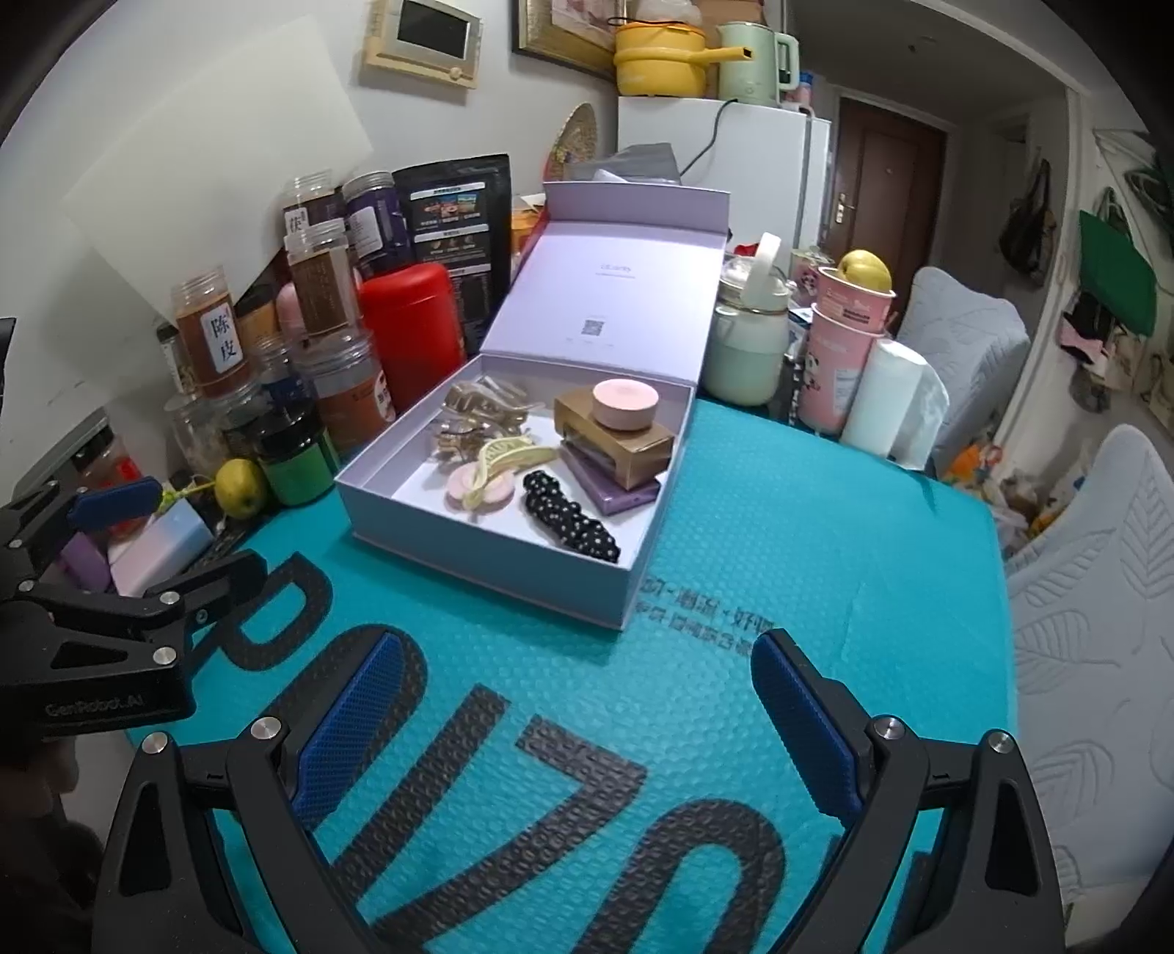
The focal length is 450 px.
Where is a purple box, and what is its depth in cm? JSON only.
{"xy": [610, 489], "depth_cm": 34.2}
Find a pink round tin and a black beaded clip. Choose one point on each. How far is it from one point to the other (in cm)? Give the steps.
Pink round tin: pixel (626, 404), depth ≈ 32.1 cm
Black beaded clip: pixel (573, 522), depth ≈ 31.1 cm
Gap across the image ≈ 9.2 cm
Depth gap = 32.1 - 31.1 = 1.0 cm
Total distance = sqrt(gap across the image^2 + depth gap^2) = sqrt(9.2^2 + 1.0^2) = 9.3 cm
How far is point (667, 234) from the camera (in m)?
0.449
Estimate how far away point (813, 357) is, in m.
0.420
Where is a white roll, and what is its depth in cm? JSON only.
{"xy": [885, 404], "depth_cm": 37.2}
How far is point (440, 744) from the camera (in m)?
0.215
